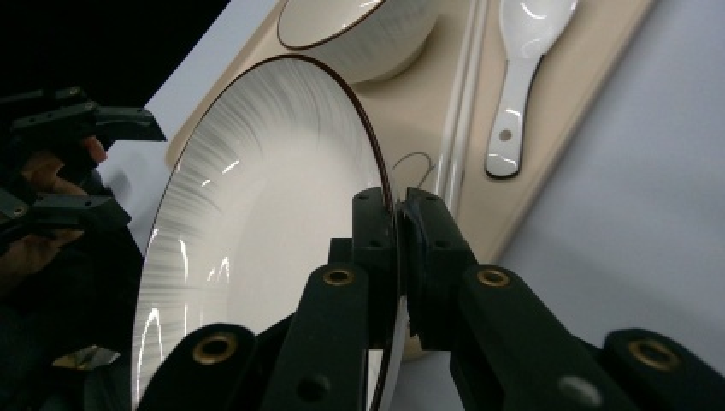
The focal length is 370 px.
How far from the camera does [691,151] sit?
5.83 inches

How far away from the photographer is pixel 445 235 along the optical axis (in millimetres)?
83

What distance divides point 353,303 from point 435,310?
21 mm

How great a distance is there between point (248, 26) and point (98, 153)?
29.7cm

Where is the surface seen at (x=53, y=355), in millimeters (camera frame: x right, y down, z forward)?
(-255, 124, 305)

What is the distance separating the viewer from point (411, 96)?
249mm

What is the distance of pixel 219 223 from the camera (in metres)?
0.222

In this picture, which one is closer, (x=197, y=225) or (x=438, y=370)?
(x=438, y=370)

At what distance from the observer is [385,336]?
0.078 m

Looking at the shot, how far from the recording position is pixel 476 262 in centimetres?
7.8

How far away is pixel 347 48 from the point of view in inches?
8.49

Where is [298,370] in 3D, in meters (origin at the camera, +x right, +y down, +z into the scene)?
(-0.009, 0.022, 0.050)

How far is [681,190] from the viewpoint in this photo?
0.144 m

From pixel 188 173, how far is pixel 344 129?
0.373 ft

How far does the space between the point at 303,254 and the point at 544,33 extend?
0.566ft

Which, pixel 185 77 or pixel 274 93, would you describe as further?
pixel 185 77

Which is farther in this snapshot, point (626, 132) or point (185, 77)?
point (185, 77)
